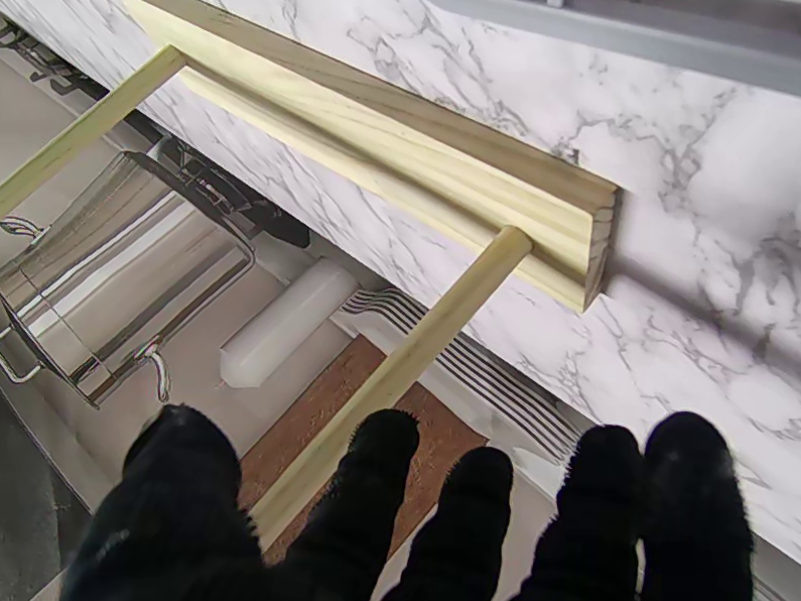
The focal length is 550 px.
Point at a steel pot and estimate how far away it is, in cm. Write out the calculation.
Location: (115, 275)
Edge pixels: (48, 368), (170, 174)
Apparent size = √((170 - 48)² + (368 - 174)²) = 229 px
Actual size ≈ 27.4 cm
Distance = focal length × actual size / apparent size = 550 × 27.4 / 229 = 65.8 cm
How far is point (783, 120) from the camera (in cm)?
13.1
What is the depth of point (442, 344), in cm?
23.2
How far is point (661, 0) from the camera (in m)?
0.13
